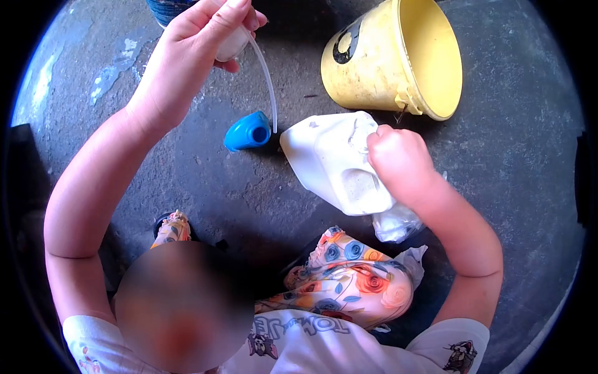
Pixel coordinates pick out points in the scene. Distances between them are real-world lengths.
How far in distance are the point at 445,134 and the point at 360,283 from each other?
603mm

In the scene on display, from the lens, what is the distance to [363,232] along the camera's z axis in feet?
2.205

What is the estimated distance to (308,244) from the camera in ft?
1.935

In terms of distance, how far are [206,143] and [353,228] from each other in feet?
1.777

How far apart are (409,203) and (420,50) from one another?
477mm

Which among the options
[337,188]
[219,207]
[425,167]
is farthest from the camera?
[219,207]

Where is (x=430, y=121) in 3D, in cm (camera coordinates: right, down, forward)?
(49.5, -22.4, 56.5)

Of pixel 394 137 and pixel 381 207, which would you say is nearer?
pixel 394 137

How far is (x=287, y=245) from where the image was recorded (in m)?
0.559

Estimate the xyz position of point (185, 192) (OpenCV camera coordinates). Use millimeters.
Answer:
(-275, 29, 404)

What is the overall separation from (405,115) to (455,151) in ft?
0.814

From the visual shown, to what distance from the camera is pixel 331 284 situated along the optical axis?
31.1 cm

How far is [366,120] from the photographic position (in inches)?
10.80

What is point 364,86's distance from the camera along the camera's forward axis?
0.353 metres

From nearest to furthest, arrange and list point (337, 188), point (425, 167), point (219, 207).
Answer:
point (425, 167)
point (337, 188)
point (219, 207)

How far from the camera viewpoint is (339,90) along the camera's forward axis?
0.435 m

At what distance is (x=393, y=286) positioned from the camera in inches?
9.55

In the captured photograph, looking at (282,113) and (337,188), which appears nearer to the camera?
(337,188)

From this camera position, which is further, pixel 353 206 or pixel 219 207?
pixel 219 207

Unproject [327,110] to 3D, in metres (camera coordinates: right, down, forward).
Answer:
(0.081, -0.201, 0.514)

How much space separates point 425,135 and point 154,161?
2.858 ft

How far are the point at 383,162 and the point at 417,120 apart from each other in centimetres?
63.1

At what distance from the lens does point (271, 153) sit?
472 millimetres
